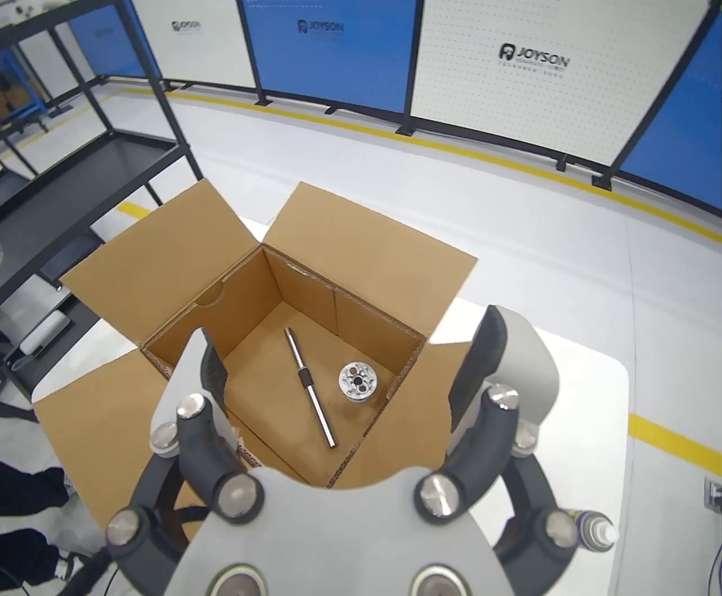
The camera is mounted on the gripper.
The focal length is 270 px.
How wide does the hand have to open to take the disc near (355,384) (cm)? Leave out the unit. 6.0
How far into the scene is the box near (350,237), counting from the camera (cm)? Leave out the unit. 39.4
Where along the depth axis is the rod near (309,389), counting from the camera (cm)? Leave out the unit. 45.2
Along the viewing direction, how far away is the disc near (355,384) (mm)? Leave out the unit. 411
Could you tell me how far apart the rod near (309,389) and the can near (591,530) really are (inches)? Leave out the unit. 15.8
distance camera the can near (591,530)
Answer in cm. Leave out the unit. 28.2
